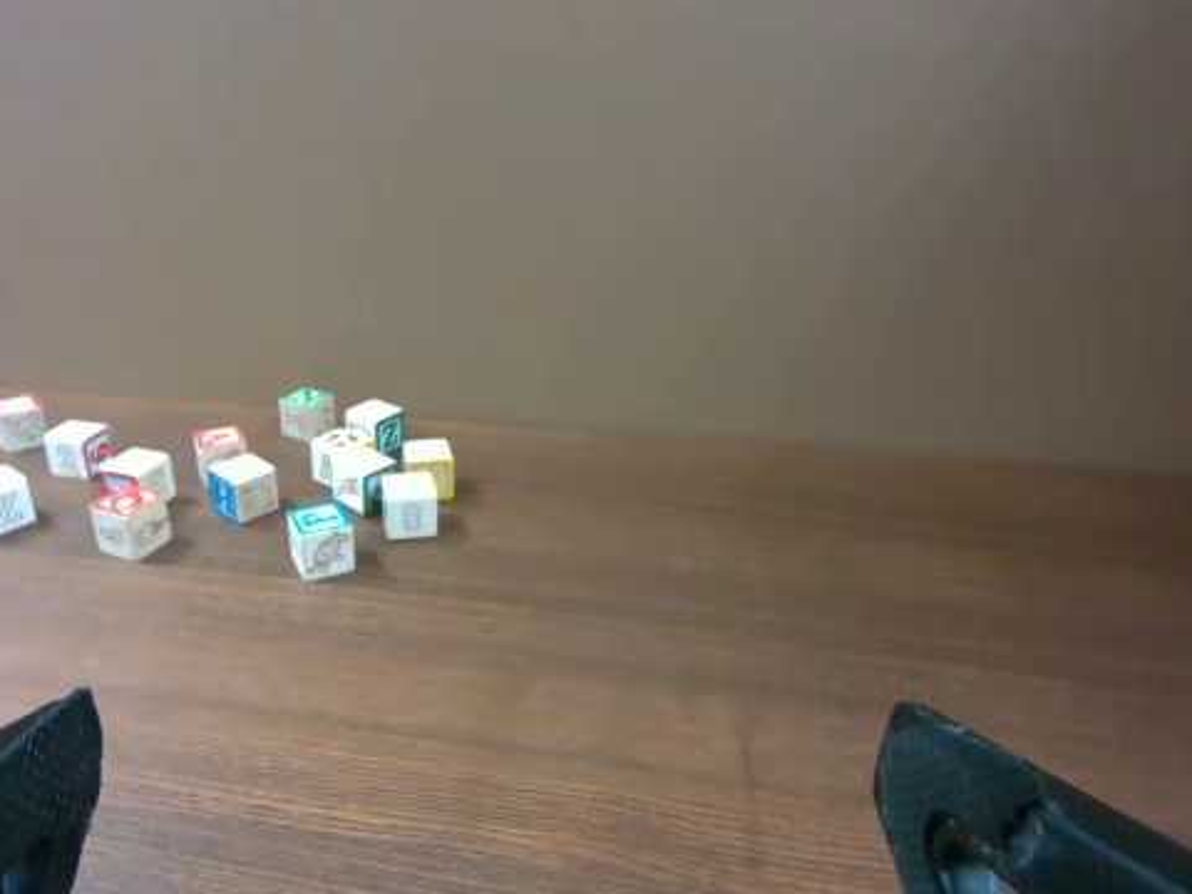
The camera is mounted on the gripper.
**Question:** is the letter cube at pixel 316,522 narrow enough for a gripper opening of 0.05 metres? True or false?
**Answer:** True.

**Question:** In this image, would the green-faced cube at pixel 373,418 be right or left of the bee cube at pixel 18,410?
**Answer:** Right.

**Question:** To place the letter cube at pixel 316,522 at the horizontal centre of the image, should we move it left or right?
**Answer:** Right.

